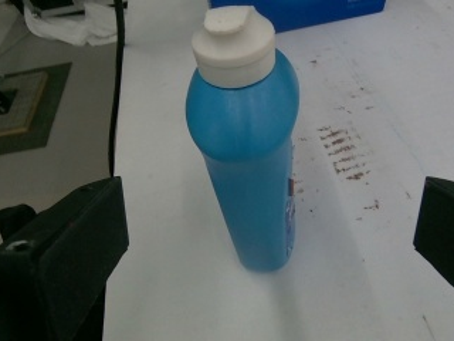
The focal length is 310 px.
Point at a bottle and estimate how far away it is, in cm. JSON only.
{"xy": [243, 88], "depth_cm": 12.1}
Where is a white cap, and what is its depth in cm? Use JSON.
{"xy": [233, 43], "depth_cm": 10.9}
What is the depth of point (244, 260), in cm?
23.6
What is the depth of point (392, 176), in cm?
28.8
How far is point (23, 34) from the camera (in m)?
1.922
